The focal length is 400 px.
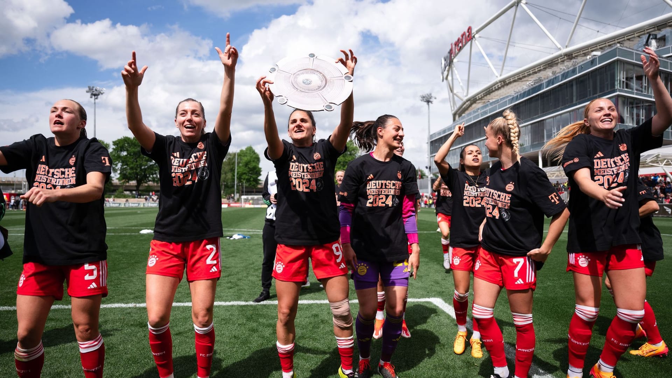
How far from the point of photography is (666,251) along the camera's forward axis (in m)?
10.2

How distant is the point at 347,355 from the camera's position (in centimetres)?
346

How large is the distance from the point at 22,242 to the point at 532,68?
196ft

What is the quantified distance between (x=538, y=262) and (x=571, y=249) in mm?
293

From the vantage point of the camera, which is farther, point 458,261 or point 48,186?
point 458,261

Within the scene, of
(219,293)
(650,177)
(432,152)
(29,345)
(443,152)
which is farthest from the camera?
(432,152)

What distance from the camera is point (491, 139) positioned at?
3.53 meters

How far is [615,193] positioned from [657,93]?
1013 millimetres

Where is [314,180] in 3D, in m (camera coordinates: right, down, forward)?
(-0.19, -0.08, 3.45)

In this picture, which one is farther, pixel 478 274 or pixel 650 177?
pixel 650 177

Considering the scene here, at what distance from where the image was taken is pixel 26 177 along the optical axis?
318 cm

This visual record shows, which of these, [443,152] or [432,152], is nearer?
[443,152]

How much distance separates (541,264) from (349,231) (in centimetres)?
167

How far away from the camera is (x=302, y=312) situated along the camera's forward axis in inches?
218

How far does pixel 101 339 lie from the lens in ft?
10.1

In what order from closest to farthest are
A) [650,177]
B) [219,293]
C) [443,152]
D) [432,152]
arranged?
1. [443,152]
2. [219,293]
3. [650,177]
4. [432,152]

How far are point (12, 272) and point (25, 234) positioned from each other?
20.3 feet

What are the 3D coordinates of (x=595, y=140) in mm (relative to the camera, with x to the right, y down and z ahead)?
(2188, -406, 3377)

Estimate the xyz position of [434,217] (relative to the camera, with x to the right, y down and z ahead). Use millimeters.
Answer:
(6589, 1877, 26656)

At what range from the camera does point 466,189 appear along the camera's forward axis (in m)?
4.57

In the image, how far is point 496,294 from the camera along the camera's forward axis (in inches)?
135

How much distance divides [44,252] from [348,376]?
101 inches

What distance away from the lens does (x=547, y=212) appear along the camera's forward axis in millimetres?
3164
